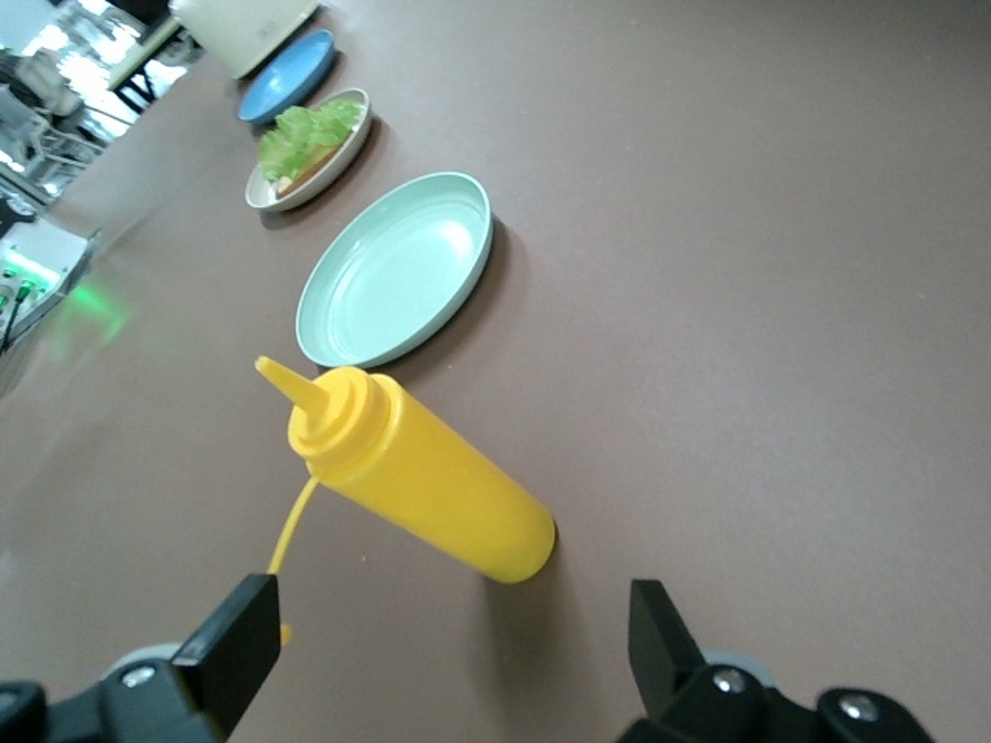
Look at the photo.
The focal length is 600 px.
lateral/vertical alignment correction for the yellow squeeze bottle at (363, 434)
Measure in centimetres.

3.6 left, 3.4 up

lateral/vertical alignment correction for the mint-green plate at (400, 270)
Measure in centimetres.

7.0 left, 10.7 up

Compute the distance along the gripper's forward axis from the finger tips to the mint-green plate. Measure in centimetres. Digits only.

36.3

